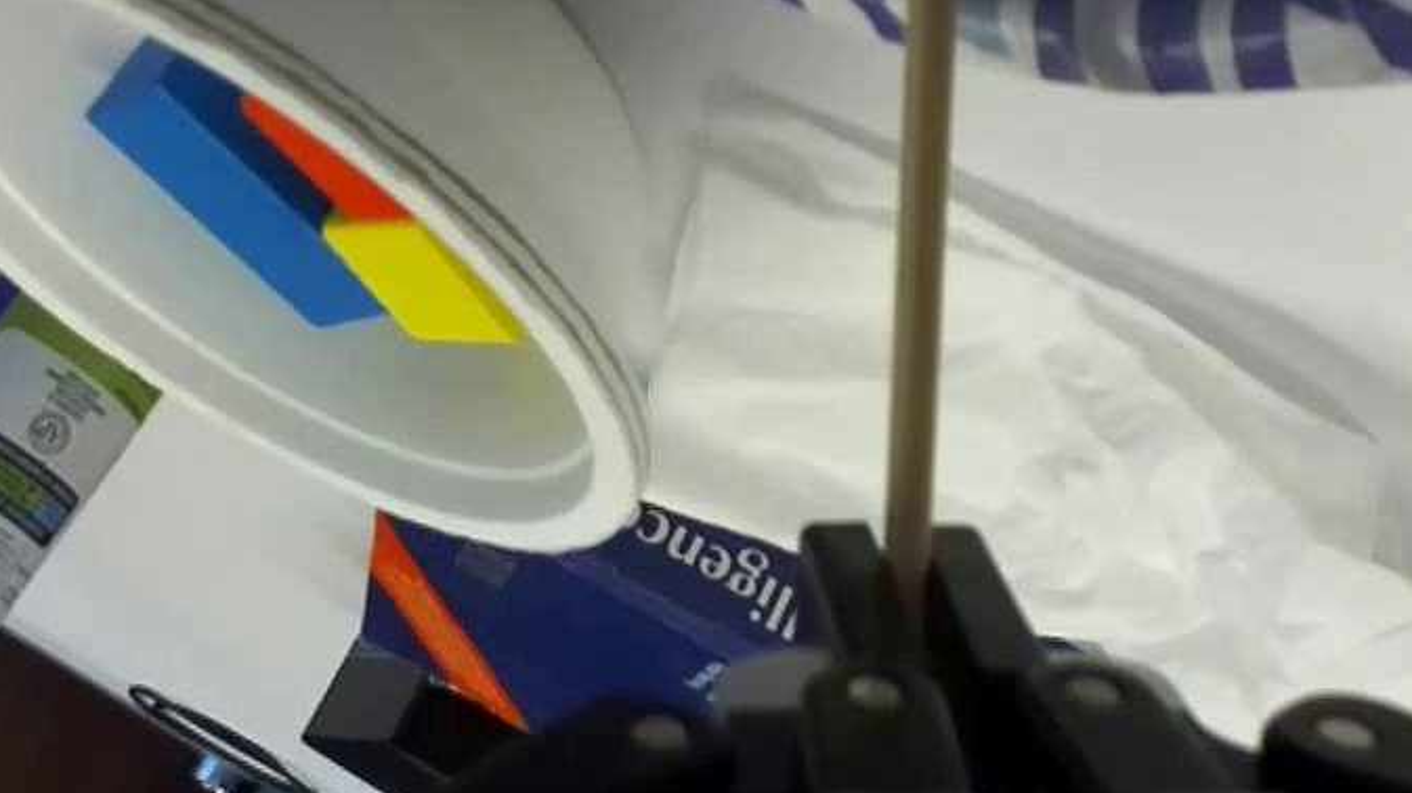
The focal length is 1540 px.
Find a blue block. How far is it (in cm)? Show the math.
Position in the image: (152, 110)
Endpoints: (120, 70), (381, 304)
Size in the image = √((381 - 120)² + (304 - 70)²) = 351 px
True size ≈ 6.1 cm
Depth = focal length × true size / size in the image = 1540 × 6.1 / 351 = 26.8 cm
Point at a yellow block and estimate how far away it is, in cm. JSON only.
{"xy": [441, 305], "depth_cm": 27.5}
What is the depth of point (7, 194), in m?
0.299
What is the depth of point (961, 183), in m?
0.242
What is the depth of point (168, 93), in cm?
26.3
